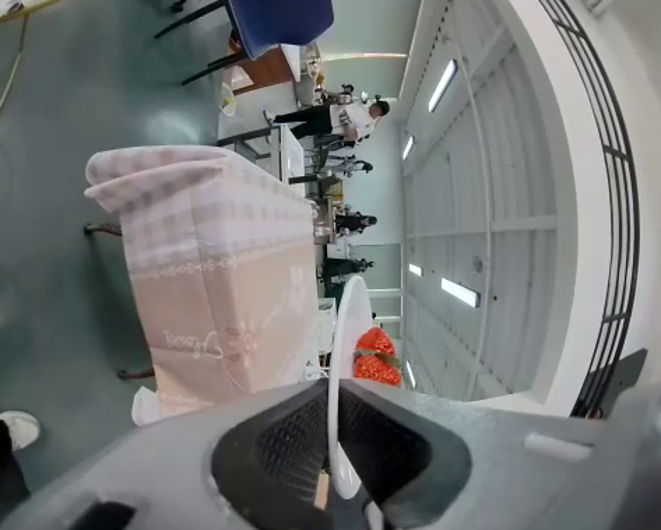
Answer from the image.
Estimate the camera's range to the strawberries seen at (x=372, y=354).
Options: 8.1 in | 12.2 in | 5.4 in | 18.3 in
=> 5.4 in
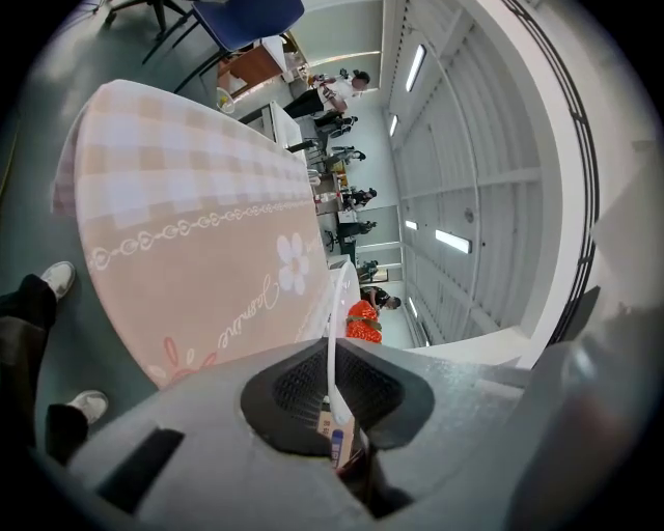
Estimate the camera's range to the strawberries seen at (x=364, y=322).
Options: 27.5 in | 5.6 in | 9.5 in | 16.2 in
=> 5.6 in
